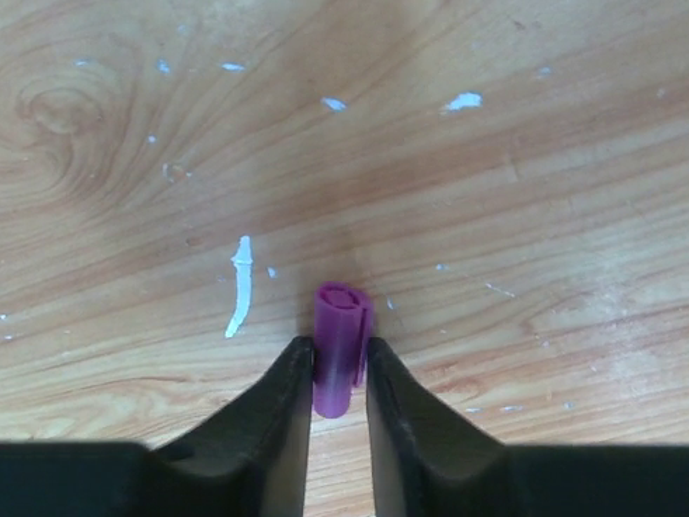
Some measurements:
| the purple cap @ (338, 330) depth | 5.4 in |
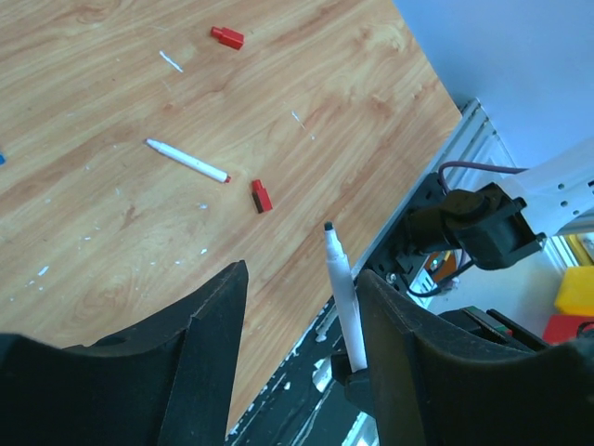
| the loose pen @ (187, 161) depth | 13.3 in |
